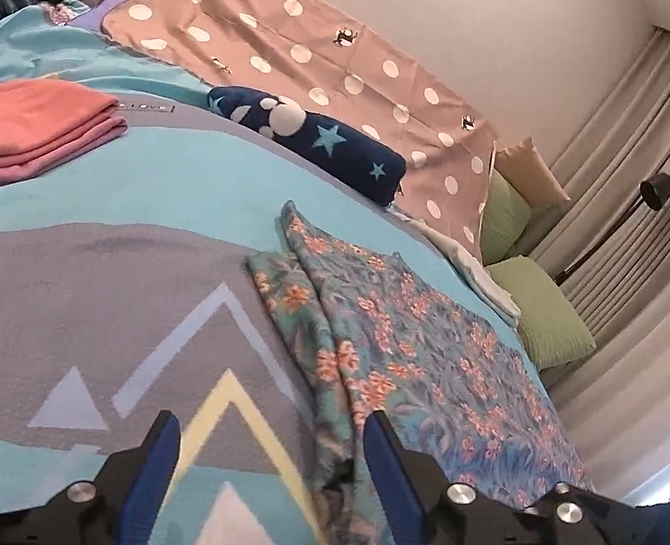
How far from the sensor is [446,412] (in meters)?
0.236

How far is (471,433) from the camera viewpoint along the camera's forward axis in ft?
0.766

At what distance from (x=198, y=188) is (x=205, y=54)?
73.8 cm

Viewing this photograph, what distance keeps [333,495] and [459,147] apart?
1497 mm

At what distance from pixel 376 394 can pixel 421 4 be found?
5.145ft

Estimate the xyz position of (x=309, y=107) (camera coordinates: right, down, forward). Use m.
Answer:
(-0.056, -0.473, 1.046)

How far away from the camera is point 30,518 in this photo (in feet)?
0.170

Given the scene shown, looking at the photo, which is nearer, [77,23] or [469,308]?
[469,308]

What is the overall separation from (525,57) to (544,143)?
44.9 cm

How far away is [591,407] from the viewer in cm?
123.8

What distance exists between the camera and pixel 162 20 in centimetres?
85.8

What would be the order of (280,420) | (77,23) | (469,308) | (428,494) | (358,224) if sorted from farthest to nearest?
1. (77,23)
2. (469,308)
3. (358,224)
4. (280,420)
5. (428,494)

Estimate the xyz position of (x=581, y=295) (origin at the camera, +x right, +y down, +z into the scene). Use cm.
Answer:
(107.5, 6.0, 144.5)

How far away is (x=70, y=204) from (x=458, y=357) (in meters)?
0.358

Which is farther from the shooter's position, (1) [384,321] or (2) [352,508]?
(1) [384,321]

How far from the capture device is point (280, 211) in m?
0.359

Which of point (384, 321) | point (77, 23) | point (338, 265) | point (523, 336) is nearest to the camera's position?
point (384, 321)

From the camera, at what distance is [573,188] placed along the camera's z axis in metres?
1.652

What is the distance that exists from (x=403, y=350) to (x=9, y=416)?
0.248 metres

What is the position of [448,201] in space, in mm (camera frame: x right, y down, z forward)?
(417, -262, 1376)

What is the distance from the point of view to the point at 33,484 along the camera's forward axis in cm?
9.4

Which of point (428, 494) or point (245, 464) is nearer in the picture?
point (428, 494)

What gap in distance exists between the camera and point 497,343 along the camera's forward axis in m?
0.500
